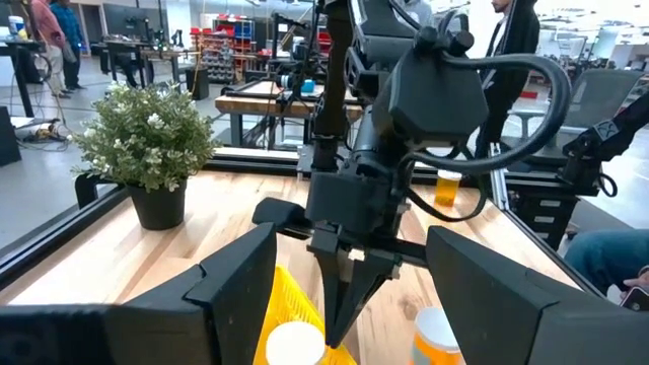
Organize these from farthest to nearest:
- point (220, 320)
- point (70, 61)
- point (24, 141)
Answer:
1. point (70, 61)
2. point (24, 141)
3. point (220, 320)

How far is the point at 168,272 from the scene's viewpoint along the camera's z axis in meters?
0.413

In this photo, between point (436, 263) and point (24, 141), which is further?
point (24, 141)

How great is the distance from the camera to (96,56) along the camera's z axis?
13.804 feet

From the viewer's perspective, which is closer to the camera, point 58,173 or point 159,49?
point 58,173

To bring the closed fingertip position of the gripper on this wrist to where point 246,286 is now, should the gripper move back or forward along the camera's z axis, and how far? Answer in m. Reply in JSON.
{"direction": "back", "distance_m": 0.032}

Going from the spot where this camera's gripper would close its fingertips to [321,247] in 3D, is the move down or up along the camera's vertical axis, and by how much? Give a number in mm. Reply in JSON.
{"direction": "down", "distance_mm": 30}

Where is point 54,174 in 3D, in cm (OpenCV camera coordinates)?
(-219.5, -8.3, 261.7)

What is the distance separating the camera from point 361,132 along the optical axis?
11.13 inches

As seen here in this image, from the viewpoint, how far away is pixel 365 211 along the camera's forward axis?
0.683ft

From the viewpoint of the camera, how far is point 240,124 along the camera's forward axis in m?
1.753

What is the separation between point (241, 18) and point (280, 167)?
151.46 inches

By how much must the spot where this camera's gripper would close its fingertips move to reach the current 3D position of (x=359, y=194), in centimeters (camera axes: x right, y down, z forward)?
(1.0, -1.3, 9.7)

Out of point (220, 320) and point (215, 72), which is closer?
point (220, 320)

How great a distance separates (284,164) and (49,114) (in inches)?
158.78

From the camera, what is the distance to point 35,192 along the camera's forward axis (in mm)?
2341

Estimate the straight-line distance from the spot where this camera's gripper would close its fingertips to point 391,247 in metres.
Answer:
0.154

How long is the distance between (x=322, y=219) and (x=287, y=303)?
159 millimetres

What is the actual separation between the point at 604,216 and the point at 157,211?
325.4 cm

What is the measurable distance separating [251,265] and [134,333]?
41mm

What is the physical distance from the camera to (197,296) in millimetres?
61

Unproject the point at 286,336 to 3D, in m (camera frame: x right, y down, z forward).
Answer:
(-0.031, 0.118, 0.256)

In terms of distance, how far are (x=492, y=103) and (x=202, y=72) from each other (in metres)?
4.204

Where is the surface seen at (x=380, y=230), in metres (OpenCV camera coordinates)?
(0.042, 0.035, 0.256)

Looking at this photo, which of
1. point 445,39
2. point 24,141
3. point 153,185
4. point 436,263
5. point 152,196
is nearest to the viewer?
point 436,263

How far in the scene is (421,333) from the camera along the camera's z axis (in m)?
0.273

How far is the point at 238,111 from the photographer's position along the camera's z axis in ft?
5.547
